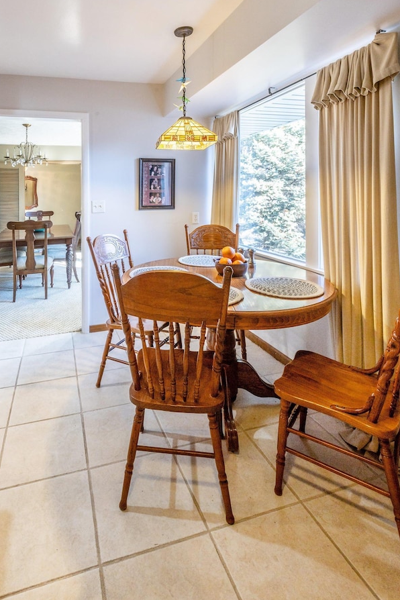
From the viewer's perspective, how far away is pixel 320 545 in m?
1.39

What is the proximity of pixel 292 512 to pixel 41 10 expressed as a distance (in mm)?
2927

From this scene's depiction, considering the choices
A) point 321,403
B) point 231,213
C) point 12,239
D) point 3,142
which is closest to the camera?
point 321,403

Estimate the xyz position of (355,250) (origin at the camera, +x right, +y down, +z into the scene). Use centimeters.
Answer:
(85, -27, 206)

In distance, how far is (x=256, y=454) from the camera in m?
1.91

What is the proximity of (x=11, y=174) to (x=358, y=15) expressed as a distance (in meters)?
8.88

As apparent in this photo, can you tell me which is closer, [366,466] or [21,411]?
[366,466]

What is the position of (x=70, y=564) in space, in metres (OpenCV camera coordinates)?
(-0.45, 0.93, 1.33)

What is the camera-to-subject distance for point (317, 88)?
220 cm

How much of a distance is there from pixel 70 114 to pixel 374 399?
133 inches

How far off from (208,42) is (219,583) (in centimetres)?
300

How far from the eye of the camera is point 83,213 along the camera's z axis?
11.8 feet

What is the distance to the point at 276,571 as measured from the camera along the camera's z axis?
130 centimetres

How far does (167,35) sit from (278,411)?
8.38 ft

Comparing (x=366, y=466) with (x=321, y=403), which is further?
(x=366, y=466)

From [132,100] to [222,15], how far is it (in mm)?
1504

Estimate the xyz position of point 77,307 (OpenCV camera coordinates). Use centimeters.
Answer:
(-149, 9, 467)

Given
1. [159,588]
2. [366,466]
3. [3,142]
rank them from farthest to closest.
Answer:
[3,142] → [366,466] → [159,588]

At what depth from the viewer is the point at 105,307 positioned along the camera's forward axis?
3.77 meters

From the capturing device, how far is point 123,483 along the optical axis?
1.56 m

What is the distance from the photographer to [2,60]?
9.66ft

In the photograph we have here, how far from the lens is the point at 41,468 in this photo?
71.6 inches

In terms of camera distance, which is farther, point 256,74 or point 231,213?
point 231,213
